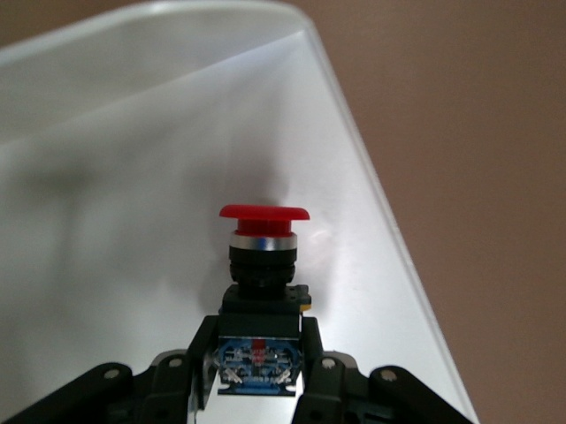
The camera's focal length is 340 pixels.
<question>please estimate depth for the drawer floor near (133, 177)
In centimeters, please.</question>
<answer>about 18 centimetres</answer>
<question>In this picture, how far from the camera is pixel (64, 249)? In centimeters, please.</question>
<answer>about 18 centimetres</answer>
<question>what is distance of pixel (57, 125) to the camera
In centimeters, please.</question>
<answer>about 18 centimetres</answer>
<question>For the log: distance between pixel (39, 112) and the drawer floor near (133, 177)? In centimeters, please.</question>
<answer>about 5 centimetres</answer>
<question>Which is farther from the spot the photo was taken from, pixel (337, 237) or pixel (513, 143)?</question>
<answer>pixel (513, 143)</answer>
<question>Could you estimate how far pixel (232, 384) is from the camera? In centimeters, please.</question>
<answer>about 14 centimetres</answer>
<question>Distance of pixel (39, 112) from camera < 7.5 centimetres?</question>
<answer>no</answer>
